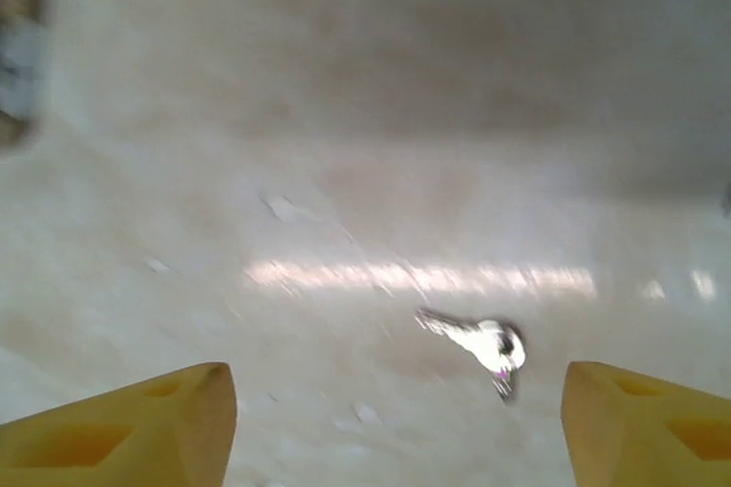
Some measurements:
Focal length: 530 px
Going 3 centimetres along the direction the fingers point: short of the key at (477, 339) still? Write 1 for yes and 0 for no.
1
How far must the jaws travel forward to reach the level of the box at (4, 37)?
Estimated 8.1 centimetres.
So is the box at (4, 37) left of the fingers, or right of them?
I'm going with left.
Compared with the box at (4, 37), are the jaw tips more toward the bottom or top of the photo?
The jaw tips are closer to the bottom edge than the box at (4, 37).
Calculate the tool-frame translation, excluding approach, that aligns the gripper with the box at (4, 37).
In the gripper frame, pointing the fingers straight at the box at (4, 37) calls for a shift of 11.0 centimetres left and 4.8 centimetres up.
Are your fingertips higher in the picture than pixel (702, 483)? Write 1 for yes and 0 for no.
1.
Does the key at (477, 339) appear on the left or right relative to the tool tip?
The answer is right.
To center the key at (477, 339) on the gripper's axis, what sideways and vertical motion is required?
The gripper should go 2.3 centimetres right and 3.1 centimetres down.
